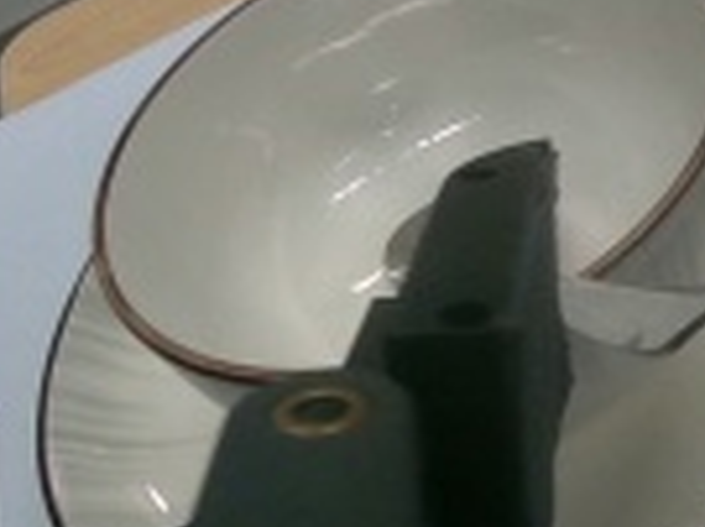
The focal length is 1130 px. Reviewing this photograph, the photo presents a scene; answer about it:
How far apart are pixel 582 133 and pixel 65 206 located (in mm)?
179

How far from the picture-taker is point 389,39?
23.5 cm

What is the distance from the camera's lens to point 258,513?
0.070 m

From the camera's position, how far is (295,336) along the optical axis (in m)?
0.225

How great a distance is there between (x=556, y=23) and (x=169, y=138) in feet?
0.254

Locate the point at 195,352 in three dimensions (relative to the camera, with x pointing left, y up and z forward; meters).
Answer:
(0.024, -0.015, 0.197)

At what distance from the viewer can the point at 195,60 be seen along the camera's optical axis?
9.19 inches

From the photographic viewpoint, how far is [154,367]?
0.259 meters

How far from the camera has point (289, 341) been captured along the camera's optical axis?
0.223m

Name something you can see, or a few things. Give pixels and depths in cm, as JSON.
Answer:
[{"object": "bowl", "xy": [415, 91], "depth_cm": 23.7}, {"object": "spoon", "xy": [660, 315], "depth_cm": 17.1}]

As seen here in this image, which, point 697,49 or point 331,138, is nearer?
point 697,49

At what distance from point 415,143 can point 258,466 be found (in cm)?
16.9

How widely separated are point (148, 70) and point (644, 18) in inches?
8.47

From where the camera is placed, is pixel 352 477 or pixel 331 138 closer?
pixel 352 477

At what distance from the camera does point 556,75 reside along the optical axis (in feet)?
0.740

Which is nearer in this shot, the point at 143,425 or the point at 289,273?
the point at 289,273

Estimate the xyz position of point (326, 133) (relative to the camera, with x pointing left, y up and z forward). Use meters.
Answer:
(0.004, 0.026, 0.237)

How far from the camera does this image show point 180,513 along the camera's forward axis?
237 mm
